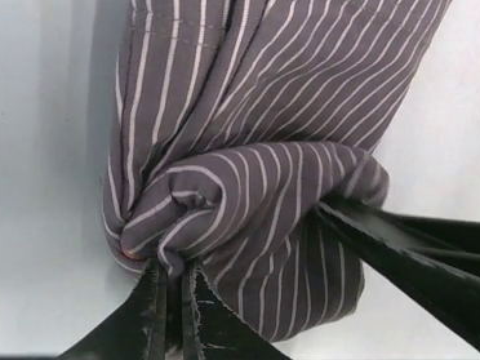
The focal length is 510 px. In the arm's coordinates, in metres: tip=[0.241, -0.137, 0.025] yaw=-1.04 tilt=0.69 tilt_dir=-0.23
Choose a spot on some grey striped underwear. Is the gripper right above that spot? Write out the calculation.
Grey striped underwear: at (284, 20)
Spot straight below the gripper: (148, 248)
Offset right in the picture ~ 0.029 m
Offset up in the picture ~ 0.070 m
Picture right, in the arm's axes = (cos(yaw), sin(yaw)) = (cos(-1.04), sin(-1.04)) = (0.506, -0.862)
Picture up, in the arm's axes = (-sin(yaw), cos(yaw)) = (0.862, 0.506)
Move = offset right * picture right + offset up * picture up = 0.029 * (0.506, -0.862) + 0.070 * (0.862, 0.506) = (0.075, 0.010) m
Target = tip + move = (0.241, -0.137) + (0.075, 0.010) = (0.316, -0.127) m
Length of the move = sqrt(0.075**2 + 0.010**2) = 0.076 m
Lined up (within 0.02 m)? 0.076 >= 0.02, so no
